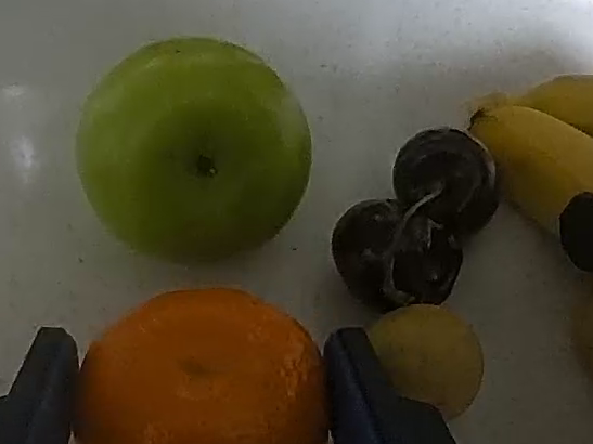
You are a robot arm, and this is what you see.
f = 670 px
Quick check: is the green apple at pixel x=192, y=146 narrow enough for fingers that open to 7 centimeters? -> yes
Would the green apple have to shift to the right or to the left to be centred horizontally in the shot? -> right
